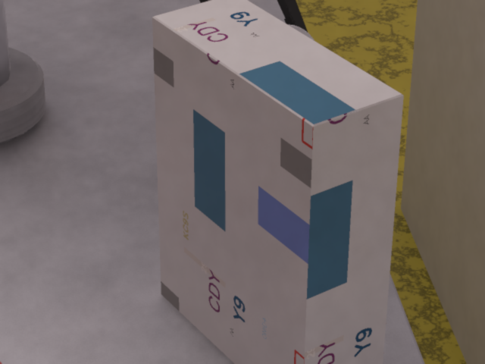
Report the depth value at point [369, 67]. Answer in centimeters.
259.1 cm
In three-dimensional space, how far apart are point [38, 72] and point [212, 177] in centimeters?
35.0 cm
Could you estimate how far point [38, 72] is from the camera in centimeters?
109.9 cm
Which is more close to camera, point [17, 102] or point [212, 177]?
point [212, 177]
